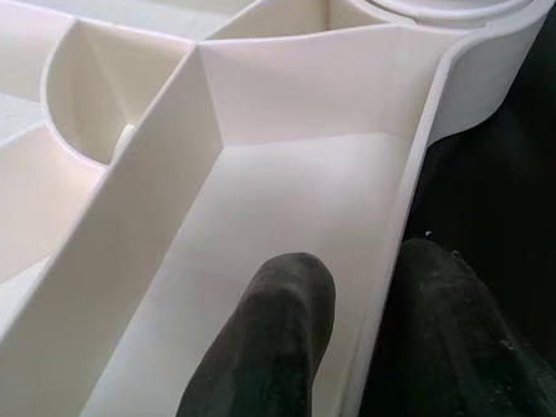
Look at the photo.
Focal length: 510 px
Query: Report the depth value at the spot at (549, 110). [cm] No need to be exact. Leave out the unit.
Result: 16
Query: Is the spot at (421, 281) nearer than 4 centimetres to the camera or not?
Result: No.
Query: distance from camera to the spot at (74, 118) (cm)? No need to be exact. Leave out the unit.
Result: 14
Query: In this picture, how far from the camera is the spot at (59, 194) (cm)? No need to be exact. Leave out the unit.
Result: 13
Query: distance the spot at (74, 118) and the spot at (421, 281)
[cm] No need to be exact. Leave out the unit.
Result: 10
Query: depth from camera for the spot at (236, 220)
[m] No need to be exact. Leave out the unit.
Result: 0.14
